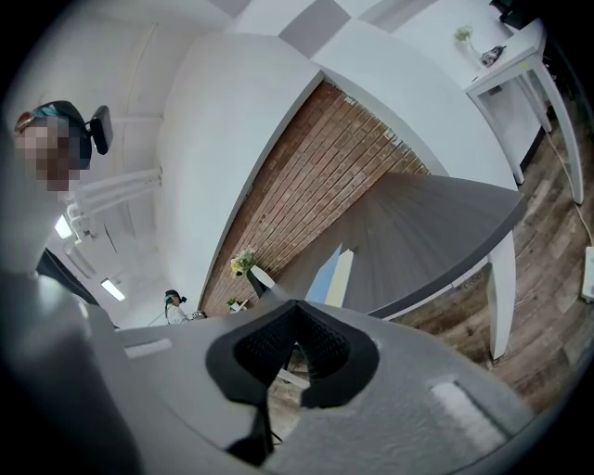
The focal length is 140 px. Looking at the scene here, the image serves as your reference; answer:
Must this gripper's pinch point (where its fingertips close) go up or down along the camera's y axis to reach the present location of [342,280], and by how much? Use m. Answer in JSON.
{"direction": "down", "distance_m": 0.055}

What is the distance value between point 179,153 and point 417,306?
1816 millimetres

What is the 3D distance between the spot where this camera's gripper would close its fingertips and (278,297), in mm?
584

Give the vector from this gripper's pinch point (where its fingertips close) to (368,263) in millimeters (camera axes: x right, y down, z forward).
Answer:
(152, 11, 159)

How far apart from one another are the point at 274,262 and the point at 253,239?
0.930 feet

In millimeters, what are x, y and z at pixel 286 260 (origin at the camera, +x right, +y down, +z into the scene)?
(-92, 255, 1229)

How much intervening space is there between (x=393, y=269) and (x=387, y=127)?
0.830 metres

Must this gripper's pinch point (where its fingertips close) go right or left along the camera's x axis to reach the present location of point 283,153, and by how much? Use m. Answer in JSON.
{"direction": "left", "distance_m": 0.081}

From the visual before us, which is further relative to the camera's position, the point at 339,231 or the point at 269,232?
the point at 269,232

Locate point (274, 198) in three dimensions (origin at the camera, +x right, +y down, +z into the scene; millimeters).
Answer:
(-168, -250, 1031)

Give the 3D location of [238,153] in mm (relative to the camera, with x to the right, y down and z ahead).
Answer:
(-390, -527, 843)

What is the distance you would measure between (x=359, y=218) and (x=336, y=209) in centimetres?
37.4

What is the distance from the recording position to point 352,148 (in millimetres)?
716

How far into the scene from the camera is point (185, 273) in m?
2.096

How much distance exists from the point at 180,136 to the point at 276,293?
1.617m

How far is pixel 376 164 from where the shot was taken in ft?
2.299

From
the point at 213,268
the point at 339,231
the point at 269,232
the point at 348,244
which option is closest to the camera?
the point at 348,244

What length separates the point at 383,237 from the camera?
283 mm

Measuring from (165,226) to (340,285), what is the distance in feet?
8.488

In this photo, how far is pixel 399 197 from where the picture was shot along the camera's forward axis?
348 millimetres

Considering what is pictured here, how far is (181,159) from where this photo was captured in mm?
1063

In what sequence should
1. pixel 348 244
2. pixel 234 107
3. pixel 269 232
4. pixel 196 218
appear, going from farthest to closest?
pixel 196 218
pixel 269 232
pixel 234 107
pixel 348 244

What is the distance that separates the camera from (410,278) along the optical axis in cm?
14.9

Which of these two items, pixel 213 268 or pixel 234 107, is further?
pixel 213 268

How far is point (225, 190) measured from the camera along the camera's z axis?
3.313 feet

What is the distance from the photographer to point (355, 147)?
27.88 inches

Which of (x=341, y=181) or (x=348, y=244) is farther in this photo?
(x=341, y=181)
